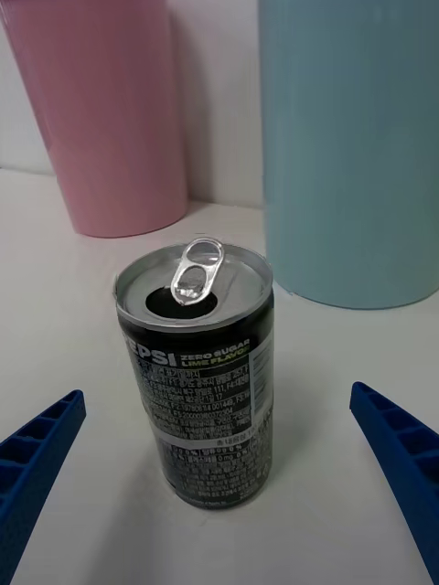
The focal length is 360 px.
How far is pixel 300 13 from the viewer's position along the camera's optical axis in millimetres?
186

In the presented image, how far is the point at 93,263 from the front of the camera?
362 millimetres

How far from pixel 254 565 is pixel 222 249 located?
0.122 m

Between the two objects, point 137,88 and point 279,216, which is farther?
point 137,88

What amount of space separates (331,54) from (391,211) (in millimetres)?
95

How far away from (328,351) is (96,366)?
0.499 ft

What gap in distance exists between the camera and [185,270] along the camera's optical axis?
0.123m

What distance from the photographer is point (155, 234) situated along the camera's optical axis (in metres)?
0.411

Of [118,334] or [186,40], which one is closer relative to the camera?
[118,334]

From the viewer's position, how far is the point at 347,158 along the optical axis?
0.209 m

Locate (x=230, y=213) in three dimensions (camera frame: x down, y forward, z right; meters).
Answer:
(-0.101, 0.446, 0.019)

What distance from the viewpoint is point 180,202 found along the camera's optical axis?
1.430ft

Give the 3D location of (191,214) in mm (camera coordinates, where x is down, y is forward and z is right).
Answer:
(-102, 454, -30)

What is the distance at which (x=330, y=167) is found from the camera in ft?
0.710

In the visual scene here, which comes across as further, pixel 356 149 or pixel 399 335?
pixel 399 335

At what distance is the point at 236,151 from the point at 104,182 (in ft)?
0.515

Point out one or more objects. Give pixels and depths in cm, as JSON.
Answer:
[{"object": "pink bin", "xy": [105, 110], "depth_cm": 33.7}, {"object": "light blue bin", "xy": [353, 146], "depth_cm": 20.4}, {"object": "can", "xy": [196, 384], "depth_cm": 11.0}]

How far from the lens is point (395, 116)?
190 millimetres
